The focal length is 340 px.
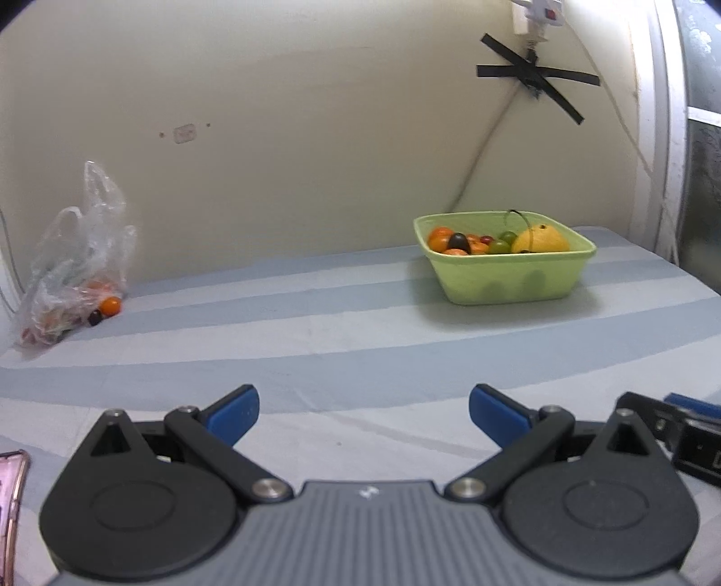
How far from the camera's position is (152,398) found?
225mm

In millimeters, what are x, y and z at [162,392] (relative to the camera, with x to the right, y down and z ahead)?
(-168, 67, 232)

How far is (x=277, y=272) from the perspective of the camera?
0.432 meters

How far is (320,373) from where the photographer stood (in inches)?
9.39

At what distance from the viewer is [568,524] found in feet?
0.141

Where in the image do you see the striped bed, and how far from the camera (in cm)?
(315,355), 25.7 cm

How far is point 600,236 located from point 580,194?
7.8 centimetres

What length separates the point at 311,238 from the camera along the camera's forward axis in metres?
0.463

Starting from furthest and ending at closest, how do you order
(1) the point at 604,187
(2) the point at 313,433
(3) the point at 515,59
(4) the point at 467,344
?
(1) the point at 604,187 → (3) the point at 515,59 → (4) the point at 467,344 → (2) the point at 313,433

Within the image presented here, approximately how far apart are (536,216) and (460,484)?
0.401 metres

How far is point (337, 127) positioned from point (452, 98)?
6.31 inches

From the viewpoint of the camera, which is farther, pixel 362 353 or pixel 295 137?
pixel 295 137

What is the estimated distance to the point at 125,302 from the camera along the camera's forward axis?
412 mm

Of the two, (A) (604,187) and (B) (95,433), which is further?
(A) (604,187)

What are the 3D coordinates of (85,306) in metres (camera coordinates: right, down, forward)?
(-0.388, -0.005, 0.339)

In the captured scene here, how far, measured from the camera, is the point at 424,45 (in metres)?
0.332

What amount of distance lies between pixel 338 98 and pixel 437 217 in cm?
20.2

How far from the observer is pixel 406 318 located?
0.291m
